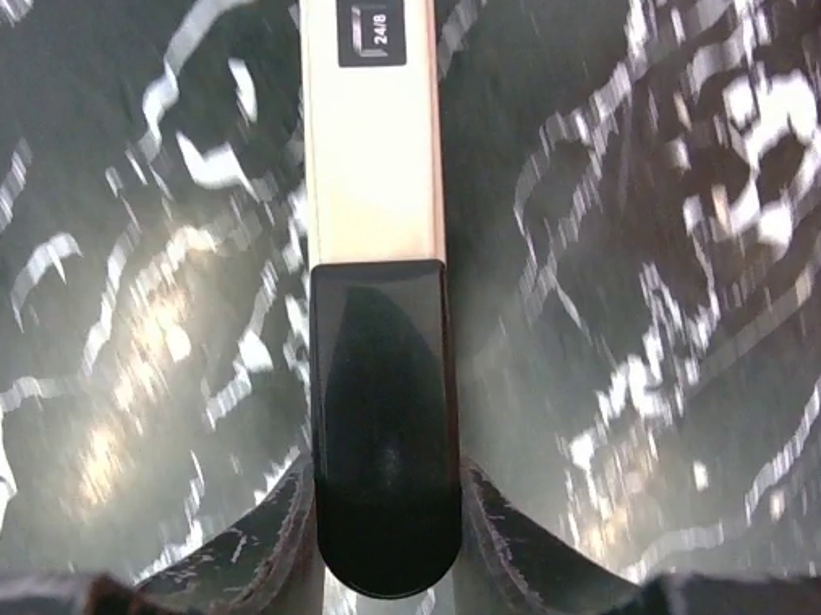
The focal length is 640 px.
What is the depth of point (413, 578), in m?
0.126
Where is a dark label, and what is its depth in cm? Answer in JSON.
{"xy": [368, 28], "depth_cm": 13.0}
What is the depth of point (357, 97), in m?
0.130
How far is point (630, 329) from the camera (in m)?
0.178
